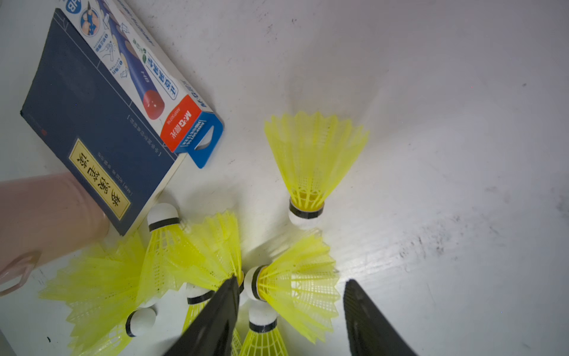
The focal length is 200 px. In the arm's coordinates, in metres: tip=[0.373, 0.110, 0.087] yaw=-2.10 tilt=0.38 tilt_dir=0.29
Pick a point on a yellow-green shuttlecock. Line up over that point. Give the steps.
Yellow-green shuttlecock: at (263, 343)
Going straight down, the gripper lands at: (310, 228)
Error right in the picture ≈ -0.036 m
Error up in the picture ≈ -0.101 m
Picture right, in the arm's axes = (cos(yaw), sin(yaw)) = (cos(-2.10), sin(-2.10)) = (-0.505, -0.863)
Picture up, in the arm's axes = (-sin(yaw), cos(yaw)) = (0.863, -0.505)
Move = error right × picture right + error up × picture up = -0.036 × (-0.505, -0.863) + (-0.101) × (0.863, -0.505) = (-0.069, 0.082) m
Target = tip + move = (0.373, 0.110) + (-0.069, 0.082) = (0.304, 0.192) m
Distance to move = √((-0.069)² + 0.082²) = 0.107 m
Already lined up (within 0.02 m)? 0.107 ≥ 0.02, so no
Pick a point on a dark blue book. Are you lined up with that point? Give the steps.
Dark blue book: at (80, 111)
Going straight down, the gripper lands at: (310, 228)
Error right in the picture ≈ -0.243 m
Error up in the picture ≈ 0.087 m
Picture right, in the arm's axes = (cos(yaw), sin(yaw)) = (cos(-2.10), sin(-2.10)) = (-0.505, -0.863)
Picture up, in the arm's axes = (-sin(yaw), cos(yaw)) = (0.863, -0.505)
Move = error right × picture right + error up × picture up = -0.243 × (-0.505, -0.863) + 0.087 × (0.863, -0.505) = (0.198, 0.166) m
Target = tip + move = (0.373, 0.110) + (0.198, 0.166) = (0.571, 0.276) m
Distance to move = √(0.198² + 0.166²) = 0.258 m
Lined up (within 0.02 m)? 0.258 ≥ 0.02, so no
